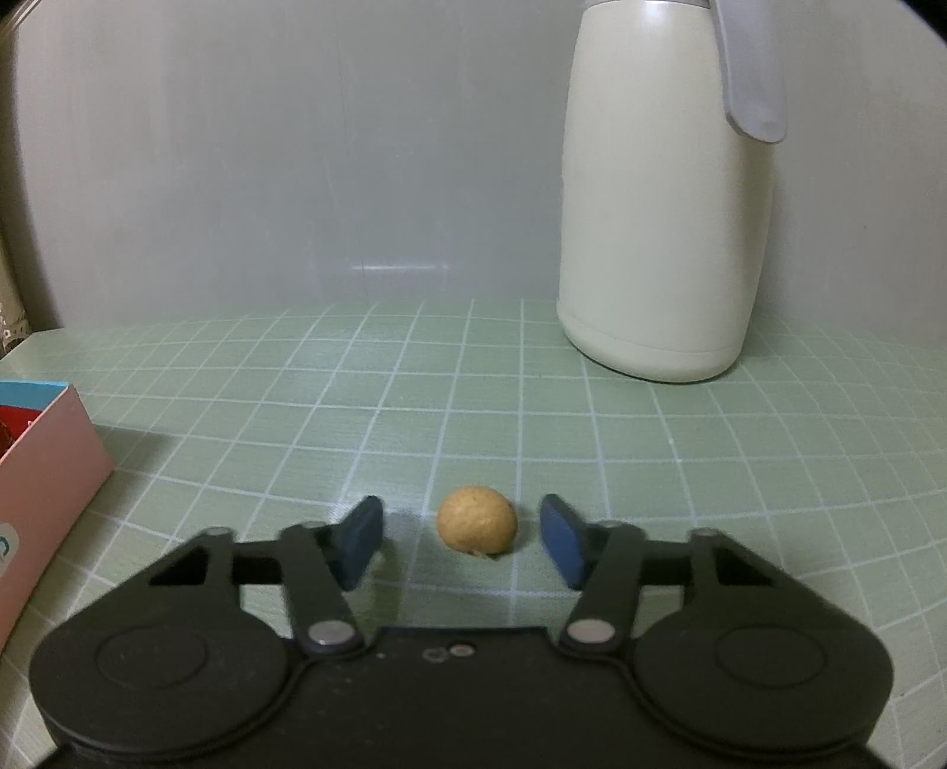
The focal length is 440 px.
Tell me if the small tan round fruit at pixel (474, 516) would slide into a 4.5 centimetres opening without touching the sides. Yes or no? yes
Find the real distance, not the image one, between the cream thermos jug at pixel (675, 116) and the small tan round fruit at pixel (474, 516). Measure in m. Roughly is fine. Looks like 0.20 metres.
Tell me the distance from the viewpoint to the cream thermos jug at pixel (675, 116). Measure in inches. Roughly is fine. The cream thermos jug at pixel (675, 116) sits about 6 inches away.
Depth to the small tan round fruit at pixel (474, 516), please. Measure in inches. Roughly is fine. About 6 inches.
